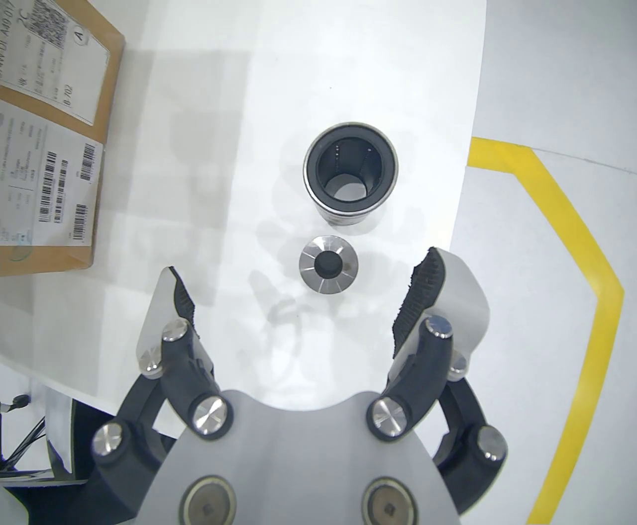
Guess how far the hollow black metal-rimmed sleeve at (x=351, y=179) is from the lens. 19.3 cm
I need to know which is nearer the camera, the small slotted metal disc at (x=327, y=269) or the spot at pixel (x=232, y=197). the small slotted metal disc at (x=327, y=269)
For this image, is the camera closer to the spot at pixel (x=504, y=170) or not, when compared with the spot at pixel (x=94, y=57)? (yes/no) no
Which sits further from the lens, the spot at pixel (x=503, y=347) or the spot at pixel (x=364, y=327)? the spot at pixel (x=503, y=347)
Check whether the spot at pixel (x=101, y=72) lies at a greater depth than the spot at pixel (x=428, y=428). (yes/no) no
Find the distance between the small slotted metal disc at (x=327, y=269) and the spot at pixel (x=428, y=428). 93.3 cm
